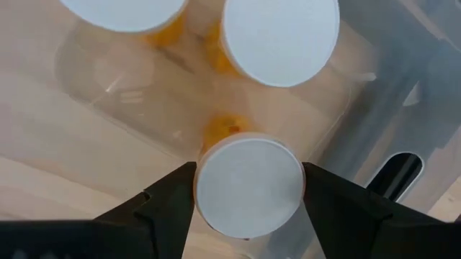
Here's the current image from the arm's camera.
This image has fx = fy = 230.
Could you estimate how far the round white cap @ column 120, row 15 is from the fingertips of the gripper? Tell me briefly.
The distance separating the round white cap @ column 120, row 15 from the fingertips is 7.9 cm.
